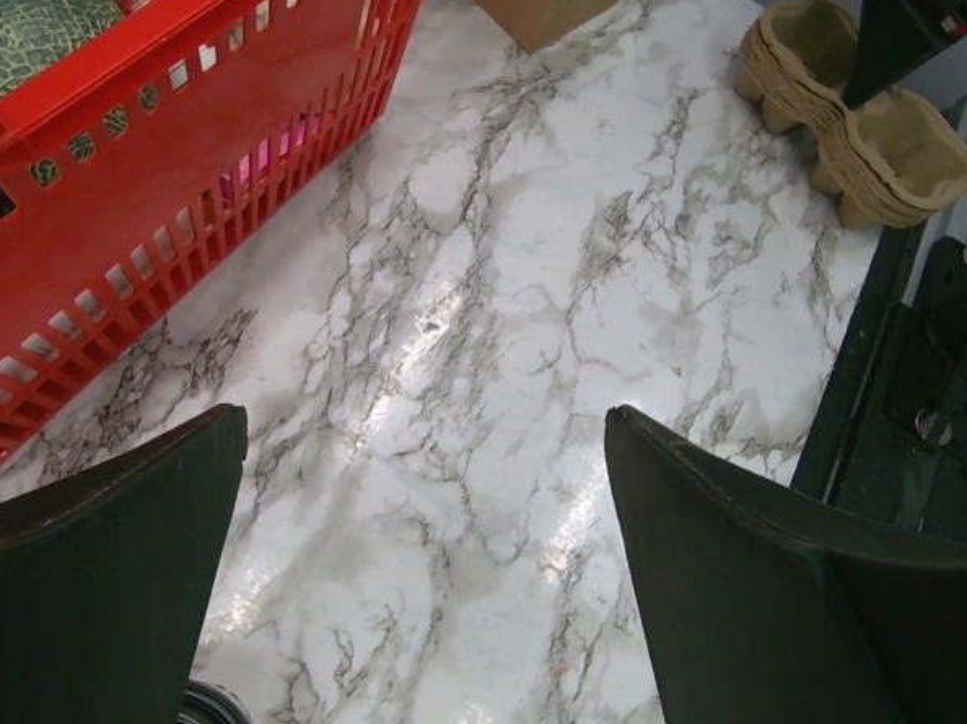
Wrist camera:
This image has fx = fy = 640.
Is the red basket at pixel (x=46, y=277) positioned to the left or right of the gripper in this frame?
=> left
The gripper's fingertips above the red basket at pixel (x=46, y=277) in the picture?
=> no
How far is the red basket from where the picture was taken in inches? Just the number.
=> 10.4
